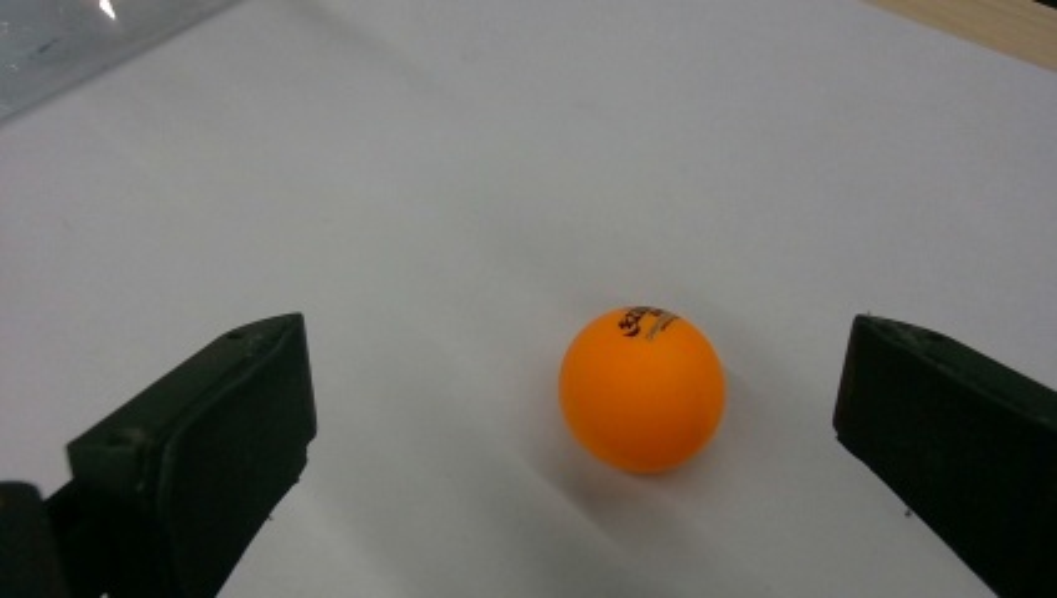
The ball at (641,387) lies at roughly 11.8 cm from the camera.
Width-wise, the ball at (641,387) comes in at 3.8 cm.
